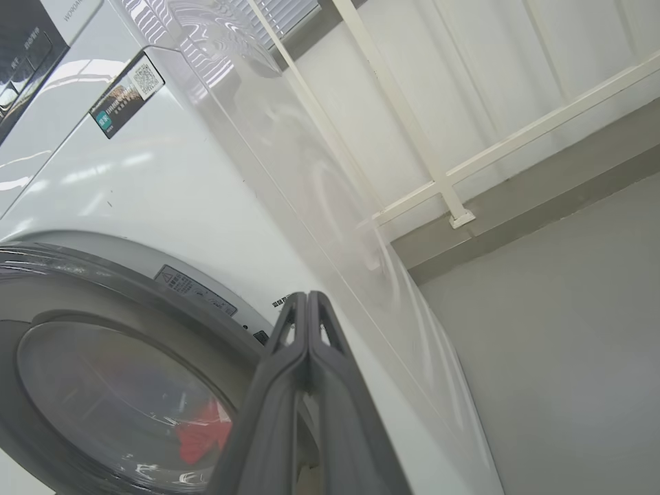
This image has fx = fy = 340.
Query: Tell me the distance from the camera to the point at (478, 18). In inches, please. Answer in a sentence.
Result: It's 39.6 in away.
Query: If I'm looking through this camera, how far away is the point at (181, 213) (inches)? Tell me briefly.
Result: Estimated at 10.3 in.
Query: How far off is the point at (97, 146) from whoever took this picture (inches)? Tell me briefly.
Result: Around 9.7 in.
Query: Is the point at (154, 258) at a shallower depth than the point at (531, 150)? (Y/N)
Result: Y
